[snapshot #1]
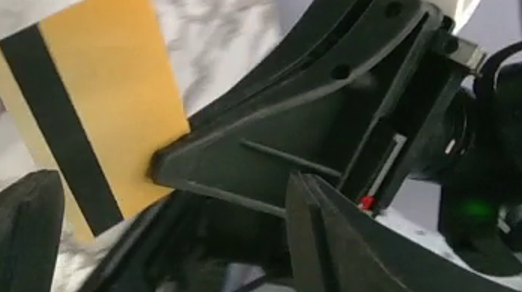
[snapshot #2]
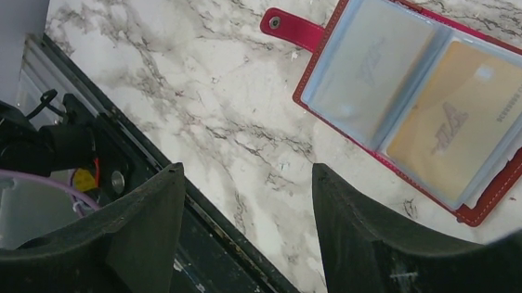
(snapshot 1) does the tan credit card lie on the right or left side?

left

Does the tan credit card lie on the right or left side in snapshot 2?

right

